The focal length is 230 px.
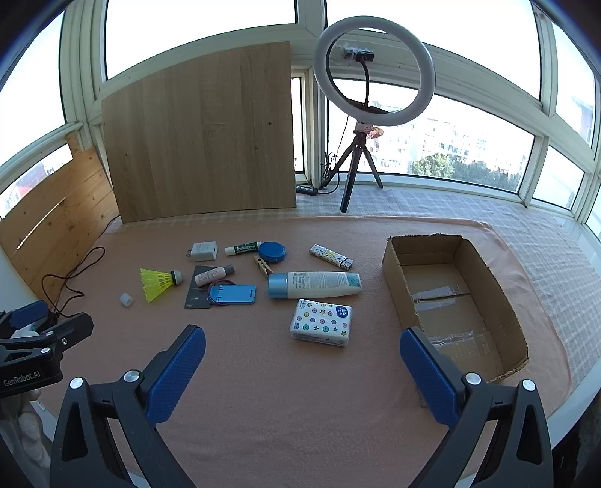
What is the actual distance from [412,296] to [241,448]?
0.332 metres

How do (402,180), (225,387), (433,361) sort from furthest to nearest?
(402,180) > (225,387) > (433,361)

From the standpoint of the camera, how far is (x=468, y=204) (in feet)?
1.915

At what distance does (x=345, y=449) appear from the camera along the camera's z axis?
197mm

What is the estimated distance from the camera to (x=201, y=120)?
1.432 ft

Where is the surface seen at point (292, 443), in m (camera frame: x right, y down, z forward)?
(-0.010, 0.209, 0.205)

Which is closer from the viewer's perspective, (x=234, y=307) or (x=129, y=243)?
(x=234, y=307)

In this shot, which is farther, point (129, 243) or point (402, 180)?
point (402, 180)

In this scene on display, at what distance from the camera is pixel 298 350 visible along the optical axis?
0.298 metres

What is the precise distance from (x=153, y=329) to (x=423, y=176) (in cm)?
83.8

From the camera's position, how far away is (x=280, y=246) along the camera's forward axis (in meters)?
0.437

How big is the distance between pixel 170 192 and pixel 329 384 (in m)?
0.579

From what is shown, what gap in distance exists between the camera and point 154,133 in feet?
1.446

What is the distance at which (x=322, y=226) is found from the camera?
1.633ft

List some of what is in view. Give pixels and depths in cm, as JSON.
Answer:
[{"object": "dark card", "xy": [198, 291], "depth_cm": 37.5}]

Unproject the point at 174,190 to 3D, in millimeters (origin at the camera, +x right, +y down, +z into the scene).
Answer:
(-337, -187, 529)

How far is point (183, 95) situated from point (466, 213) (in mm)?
820

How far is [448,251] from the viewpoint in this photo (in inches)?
15.00
